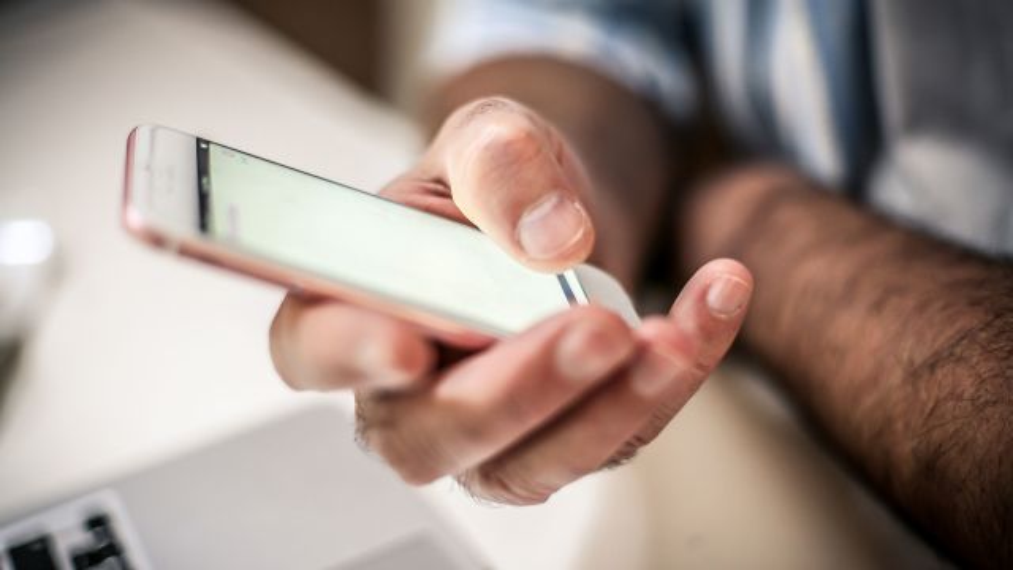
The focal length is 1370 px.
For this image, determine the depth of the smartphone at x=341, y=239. The camera is 12.3 in from the smartphone at x=341, y=239.
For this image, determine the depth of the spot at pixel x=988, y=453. The camera is 13.4 in from the spot at pixel x=988, y=453.
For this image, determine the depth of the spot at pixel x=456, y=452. The camera is 11.5 in from the spot at pixel x=456, y=452.
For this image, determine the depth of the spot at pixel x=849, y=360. The camera is 15.5 in from the spot at pixel x=849, y=360.
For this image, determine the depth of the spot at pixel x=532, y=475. The camera is 11.9 in from the spot at pixel x=532, y=475.
